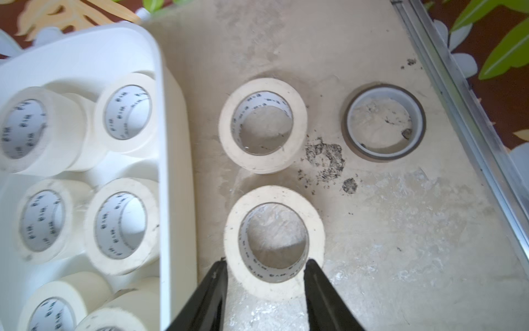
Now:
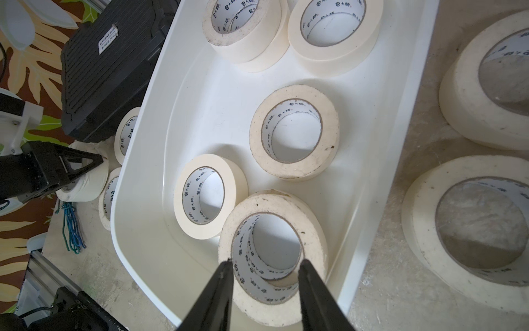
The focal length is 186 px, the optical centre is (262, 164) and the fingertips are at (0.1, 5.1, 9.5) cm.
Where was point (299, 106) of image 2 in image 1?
[128, 194]
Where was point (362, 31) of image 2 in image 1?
[154, 114]
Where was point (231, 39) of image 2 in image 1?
[27, 162]
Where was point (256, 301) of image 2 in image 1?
out of view
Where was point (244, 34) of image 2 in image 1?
[38, 155]
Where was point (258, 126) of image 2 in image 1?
[90, 232]
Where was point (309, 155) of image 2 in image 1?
[142, 241]
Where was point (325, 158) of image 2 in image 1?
[155, 238]
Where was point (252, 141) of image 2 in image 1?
[89, 249]
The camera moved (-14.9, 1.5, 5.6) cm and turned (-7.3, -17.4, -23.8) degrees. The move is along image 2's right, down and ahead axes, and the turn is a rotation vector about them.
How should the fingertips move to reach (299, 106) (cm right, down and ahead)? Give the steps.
Same point in image 1: (128, 194)
Lens distortion: small
Without the rotation = (128, 194) rotated by (7.3, 17.4, 23.8) degrees = (203, 130)
Shift in x = 203 - 299 = -96 px
Pixels from centre = 203 - 262 = -59 px
Depth = (focal length · move right - pixels from centre · move ahead) / shift = (186 · (-14.9) - (-59) · 5.6) / (-96) = (-2771.4 - (-330.4)) / (-96) = -2441 / (-96) = 25.4 cm
Right of the camera ≈ 5.0 cm
Down from the camera ≈ -7.5 cm
From the fingertips = (right, down, depth) - fingertips = (5.0, -7.5, 25.4) - (0.1, 5.1, 9.5) = (4.9, -12.6, 15.9) cm
Between the fingers? no
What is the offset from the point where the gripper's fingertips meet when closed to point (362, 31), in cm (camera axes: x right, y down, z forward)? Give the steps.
Same point in image 1: (154, 114)
Lens distortion: small
Without the rotation = (154, 114) rotated by (7.3, 17.4, 23.8) degrees = (246, 68)
Shift in x = 246 - 362 = -116 px
Pixels from centre = 246 - 262 = -16 px
Depth = (focal length · move right - pixels from centre · move ahead) / shift = (186 · (-14.9) - (-16) · 5.6) / (-116) = (-2771.4 - (-89.6)) / (-116) = -2681.8 / (-116) = 23.1 cm
Right of the camera ≈ 12.4 cm
Down from the camera ≈ -15.5 cm
From the fingertips = (right, down, depth) - fingertips = (12.4, -15.5, 23.1) - (0.1, 5.1, 9.5) = (12.3, -20.6, 13.6) cm
Between the fingers? no
